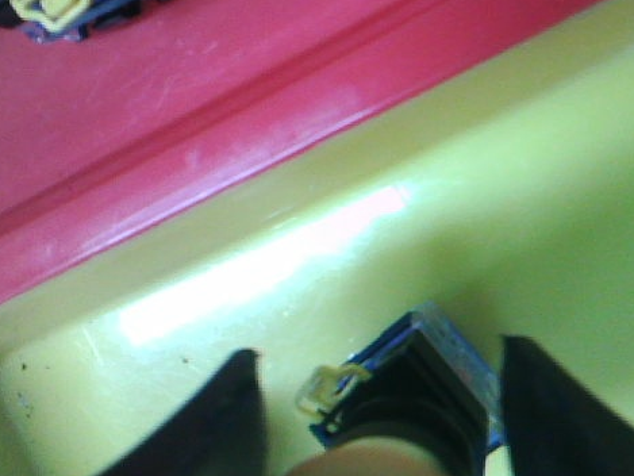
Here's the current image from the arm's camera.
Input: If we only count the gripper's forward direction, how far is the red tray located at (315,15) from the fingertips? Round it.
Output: 7 cm
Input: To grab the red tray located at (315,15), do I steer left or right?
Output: Left
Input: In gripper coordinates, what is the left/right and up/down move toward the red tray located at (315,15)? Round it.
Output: Left: 2 cm / up: 6 cm
